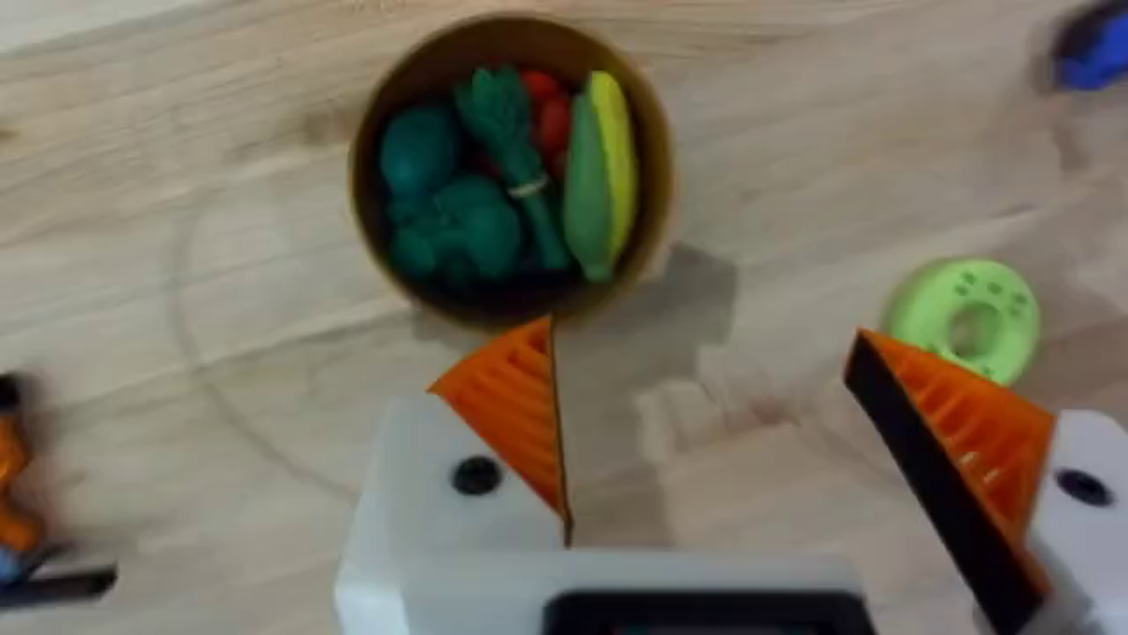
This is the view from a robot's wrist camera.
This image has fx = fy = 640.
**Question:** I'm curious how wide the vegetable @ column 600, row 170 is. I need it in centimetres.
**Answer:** 3.3

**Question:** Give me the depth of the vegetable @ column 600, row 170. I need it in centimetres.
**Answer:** 28.5

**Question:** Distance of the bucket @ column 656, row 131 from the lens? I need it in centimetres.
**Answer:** 29.5

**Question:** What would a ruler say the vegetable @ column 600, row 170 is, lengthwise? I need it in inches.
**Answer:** 3.8

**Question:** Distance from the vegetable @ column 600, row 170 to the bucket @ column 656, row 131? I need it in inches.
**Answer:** 1.4

